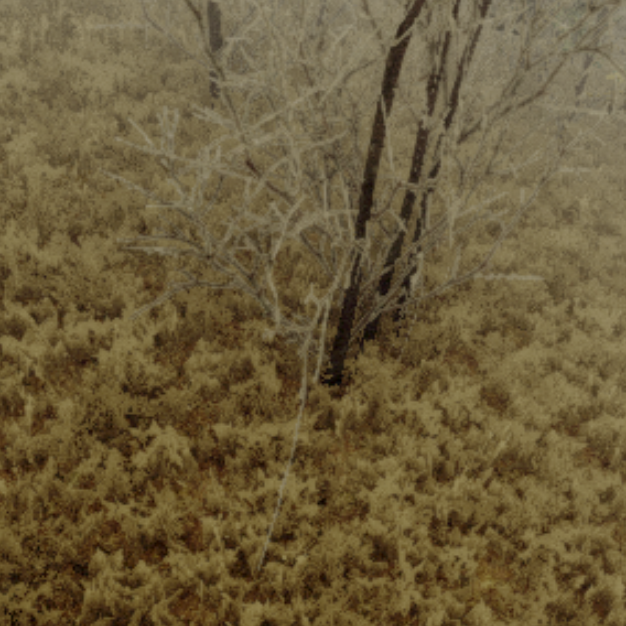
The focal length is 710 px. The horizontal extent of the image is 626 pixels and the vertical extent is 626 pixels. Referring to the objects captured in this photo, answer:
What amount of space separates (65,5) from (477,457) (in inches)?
407

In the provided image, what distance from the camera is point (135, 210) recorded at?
8.75 metres

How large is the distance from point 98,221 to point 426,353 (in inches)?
159

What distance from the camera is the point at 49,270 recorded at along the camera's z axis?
790 centimetres

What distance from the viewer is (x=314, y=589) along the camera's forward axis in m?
5.48

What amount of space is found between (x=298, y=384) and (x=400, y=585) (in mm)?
2789

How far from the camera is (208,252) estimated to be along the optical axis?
17.1 feet

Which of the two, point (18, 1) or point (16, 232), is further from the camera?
point (18, 1)

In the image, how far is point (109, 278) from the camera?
25.1 feet

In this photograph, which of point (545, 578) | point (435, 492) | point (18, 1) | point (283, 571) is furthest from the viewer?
point (18, 1)

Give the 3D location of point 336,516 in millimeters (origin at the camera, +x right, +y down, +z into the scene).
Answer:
(230, 1808, 6159)

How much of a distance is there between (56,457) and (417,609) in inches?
128

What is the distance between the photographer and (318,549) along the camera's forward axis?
5.55 metres

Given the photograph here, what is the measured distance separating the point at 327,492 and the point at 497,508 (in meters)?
1.55

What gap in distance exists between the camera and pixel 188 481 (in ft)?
20.8

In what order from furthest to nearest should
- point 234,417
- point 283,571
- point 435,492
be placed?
point 234,417 > point 435,492 > point 283,571

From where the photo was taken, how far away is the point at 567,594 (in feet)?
17.4

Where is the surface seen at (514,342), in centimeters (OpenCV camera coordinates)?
(249, 38, 833)

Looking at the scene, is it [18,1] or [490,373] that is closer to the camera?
[490,373]

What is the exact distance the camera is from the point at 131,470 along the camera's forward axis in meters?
6.23

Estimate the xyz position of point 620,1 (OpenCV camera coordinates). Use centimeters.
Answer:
(222, -224, 492)

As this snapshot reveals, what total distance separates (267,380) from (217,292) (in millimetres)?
1957
